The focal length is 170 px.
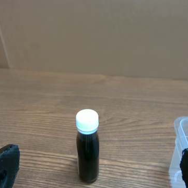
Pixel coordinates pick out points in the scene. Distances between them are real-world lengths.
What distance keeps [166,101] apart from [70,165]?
31.6cm

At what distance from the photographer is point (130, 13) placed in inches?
20.21

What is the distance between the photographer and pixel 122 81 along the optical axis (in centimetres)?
57.6

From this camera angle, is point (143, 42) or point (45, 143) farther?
point (143, 42)

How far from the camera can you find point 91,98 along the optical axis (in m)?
0.478

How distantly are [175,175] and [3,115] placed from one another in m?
0.379

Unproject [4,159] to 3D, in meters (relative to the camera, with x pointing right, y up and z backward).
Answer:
(-0.043, -0.031, -0.083)

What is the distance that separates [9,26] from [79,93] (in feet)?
1.154

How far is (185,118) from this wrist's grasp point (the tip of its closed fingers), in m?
0.189

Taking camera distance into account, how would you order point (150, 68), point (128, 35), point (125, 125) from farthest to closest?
point (150, 68) → point (128, 35) → point (125, 125)

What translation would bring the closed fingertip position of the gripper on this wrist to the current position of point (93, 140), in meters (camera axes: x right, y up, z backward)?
(-0.003, -0.026, -0.125)

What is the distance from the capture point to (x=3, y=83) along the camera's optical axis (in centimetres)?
55.9

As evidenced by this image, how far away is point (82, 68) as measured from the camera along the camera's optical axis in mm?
627

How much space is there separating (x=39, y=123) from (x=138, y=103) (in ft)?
0.838

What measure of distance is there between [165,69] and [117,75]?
170mm

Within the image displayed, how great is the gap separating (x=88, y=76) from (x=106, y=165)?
0.383 meters

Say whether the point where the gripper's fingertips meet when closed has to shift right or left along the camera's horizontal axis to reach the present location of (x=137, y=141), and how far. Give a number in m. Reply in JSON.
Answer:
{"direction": "right", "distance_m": 0.084}

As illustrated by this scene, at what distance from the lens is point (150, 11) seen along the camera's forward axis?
0.502m

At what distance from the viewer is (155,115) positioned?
40.8 cm

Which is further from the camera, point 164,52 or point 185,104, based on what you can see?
point 164,52

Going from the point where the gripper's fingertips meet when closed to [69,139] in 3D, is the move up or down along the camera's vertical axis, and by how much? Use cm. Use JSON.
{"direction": "down", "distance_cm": 5.6}

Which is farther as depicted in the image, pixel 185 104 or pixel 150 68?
pixel 150 68

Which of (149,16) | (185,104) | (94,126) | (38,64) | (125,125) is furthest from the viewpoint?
(38,64)

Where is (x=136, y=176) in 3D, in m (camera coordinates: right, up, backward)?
(0.068, -0.132, -0.266)

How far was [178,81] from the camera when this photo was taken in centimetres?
57.7

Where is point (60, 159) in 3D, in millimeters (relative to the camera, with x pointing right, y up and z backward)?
(-58, -113, -297)

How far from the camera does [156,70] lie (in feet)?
1.926
